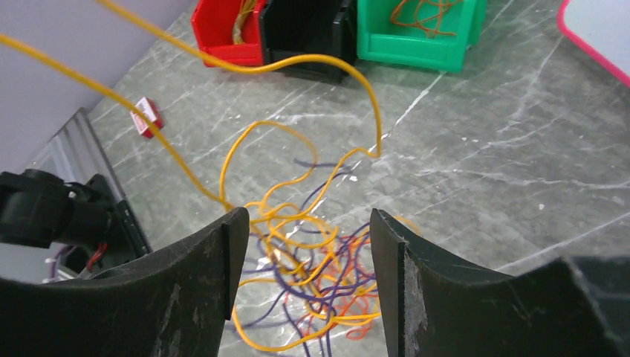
To be level with the pink-framed whiteboard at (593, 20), the gripper must still advance 218 millimetres.
The remaining forward travel before the fingers are even with the black bin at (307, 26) is 384 millimetres.
The lateral correction needed for the black bin is to the left.
